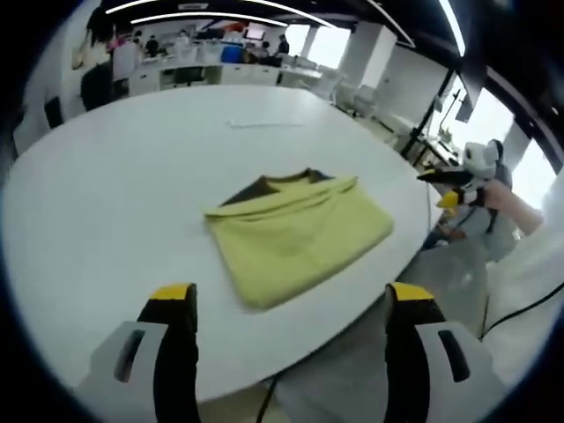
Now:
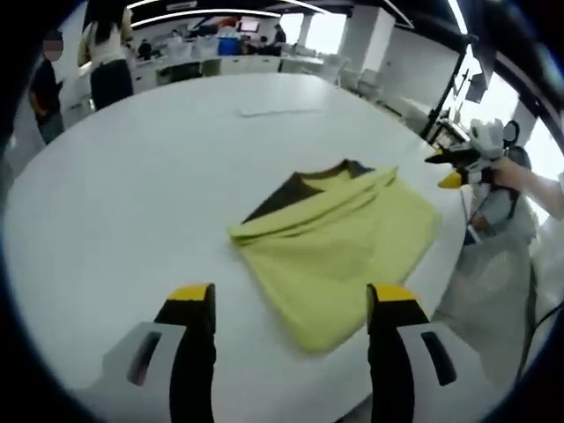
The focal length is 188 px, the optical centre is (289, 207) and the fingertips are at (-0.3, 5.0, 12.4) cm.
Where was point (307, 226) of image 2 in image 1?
[262, 215]
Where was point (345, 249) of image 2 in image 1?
[289, 236]
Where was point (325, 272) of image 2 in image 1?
[270, 250]
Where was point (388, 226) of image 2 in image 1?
[333, 223]
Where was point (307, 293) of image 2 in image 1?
[252, 261]
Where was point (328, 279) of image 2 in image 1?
[270, 254]
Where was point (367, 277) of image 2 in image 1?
[303, 258]
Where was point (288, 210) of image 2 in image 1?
[251, 202]
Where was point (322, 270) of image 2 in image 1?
[267, 248]
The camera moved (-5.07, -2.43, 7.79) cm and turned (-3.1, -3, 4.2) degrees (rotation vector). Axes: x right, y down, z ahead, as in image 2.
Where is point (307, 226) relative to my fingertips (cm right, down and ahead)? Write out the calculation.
In image 1: (262, 215)
Lens distortion: small
Without the rotation = (262, 215) rotated by (3.1, 3, -4.2) degrees = (272, 206)
Shift in x = 272 − 307 = -35 px
Pixels from centre = 272 − 289 = -17 px
Depth = (focal length × move right − pixels from centre × move ahead) ÷ shift = (188 × (-5.07) − (-17) × 7.79) ÷ (-35) = (-953.16 − (-132.43)) ÷ (-35) = -820.73 ÷ (-35) = 23.4 cm
Right of the camera = (x − centre x) × depth ÷ focal length = (307 − 289) × 23.4 ÷ 188 = 2.2 cm
Down from the camera = (y − centre y) × depth ÷ focal length = (226 − 207) × 23.4 ÷ 188 = 2.4 cm
Offset = (right, down, depth) − fingertips = (2.2, 2.4, 23.4) − (-0.3, 5.0, 12.4) = (2.5, -2.6, 11.0) cm
Would the fingertips close on that exact spot? no
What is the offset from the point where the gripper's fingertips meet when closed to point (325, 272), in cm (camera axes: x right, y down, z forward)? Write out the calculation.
In image 1: (270, 250)
Lens distortion: too large to triangulate
Estimated depth ≈ 19.7 cm
Right of the camera ≈ 4.0 cm
Down from the camera ≈ 7.3 cm
Offset = (right, down, depth) − fingertips = (4.0, 7.3, 19.7) − (-0.3, 5.0, 12.4) = (4.3, 2.3, 7.3) cm
Would the fingertips close on that exact spot? no
